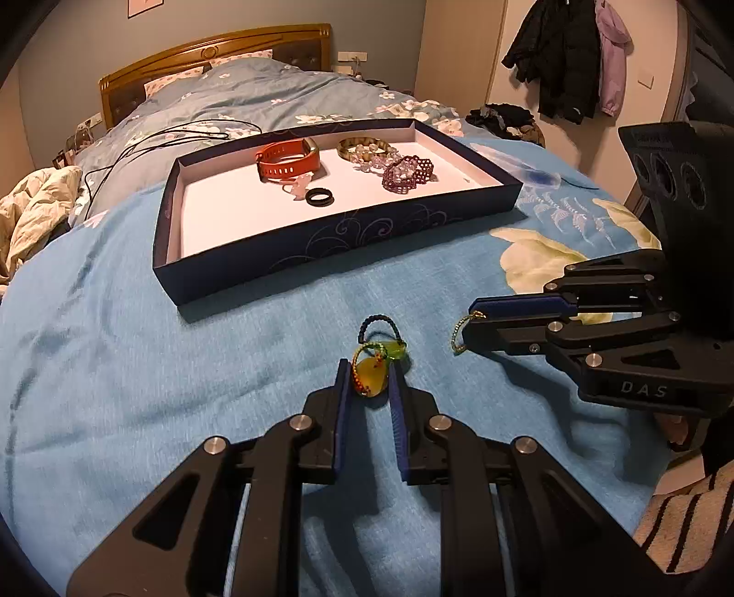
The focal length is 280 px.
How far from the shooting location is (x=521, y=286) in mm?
177

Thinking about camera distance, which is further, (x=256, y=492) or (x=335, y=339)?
(x=335, y=339)

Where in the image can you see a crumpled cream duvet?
[32, 207]

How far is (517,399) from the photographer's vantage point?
0.409 ft

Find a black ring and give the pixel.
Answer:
[320,198]

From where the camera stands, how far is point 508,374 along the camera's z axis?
0.439ft

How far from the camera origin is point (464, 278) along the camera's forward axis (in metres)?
0.177

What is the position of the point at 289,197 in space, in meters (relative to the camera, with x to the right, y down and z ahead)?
(-0.067, -0.084, 0.221)

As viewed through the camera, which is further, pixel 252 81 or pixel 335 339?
pixel 252 81

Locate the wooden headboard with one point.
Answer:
[216,51]

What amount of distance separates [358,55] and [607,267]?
255.5cm

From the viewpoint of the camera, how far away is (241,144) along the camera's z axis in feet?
0.811

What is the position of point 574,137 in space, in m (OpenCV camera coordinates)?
(1.155, -0.892, 1.075)

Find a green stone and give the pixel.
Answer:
[381, 332]

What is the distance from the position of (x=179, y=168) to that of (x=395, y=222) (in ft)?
0.757

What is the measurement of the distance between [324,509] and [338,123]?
34.7cm

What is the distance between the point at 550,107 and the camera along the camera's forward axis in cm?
106.8

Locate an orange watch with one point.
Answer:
(289, 159)

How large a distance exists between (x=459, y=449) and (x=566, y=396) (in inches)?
4.19

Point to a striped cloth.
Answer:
(679, 524)

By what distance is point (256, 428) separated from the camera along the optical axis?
0.351ft

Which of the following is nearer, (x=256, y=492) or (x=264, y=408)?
(x=256, y=492)

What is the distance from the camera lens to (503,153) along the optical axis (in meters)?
0.364
